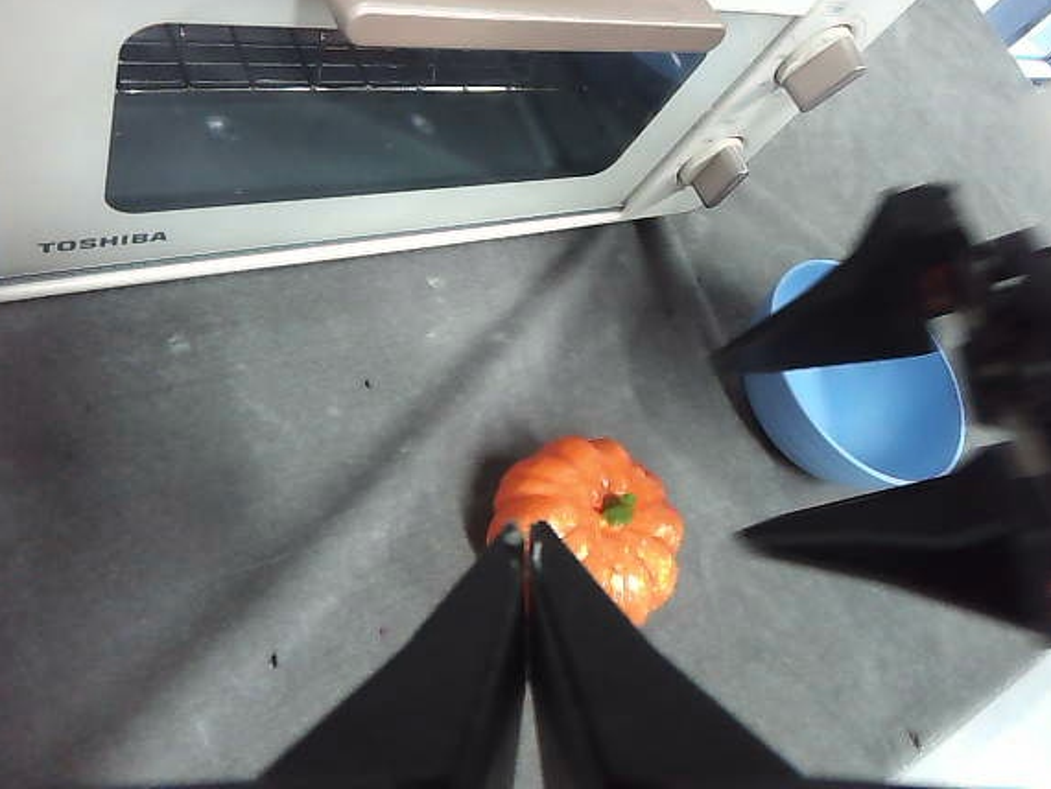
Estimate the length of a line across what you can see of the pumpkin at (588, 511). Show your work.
Real span ≈ 8.3 cm
Endpoints: (511, 468), (678, 562)
Span in the image = √((678 - 511)² + (562 - 468)²) = 192 px
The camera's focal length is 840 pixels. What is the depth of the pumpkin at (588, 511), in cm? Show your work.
Depth = focal length · real span / span in the image = 840 · 8.3 / 192 = 36.3 cm
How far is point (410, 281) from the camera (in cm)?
42.3
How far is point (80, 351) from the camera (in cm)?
33.4
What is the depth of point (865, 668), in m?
0.437
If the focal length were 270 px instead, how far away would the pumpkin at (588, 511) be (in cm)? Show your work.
Depth = focal length · real span / span in the image = 270 · 8.3 / 192 = 11.7 cm
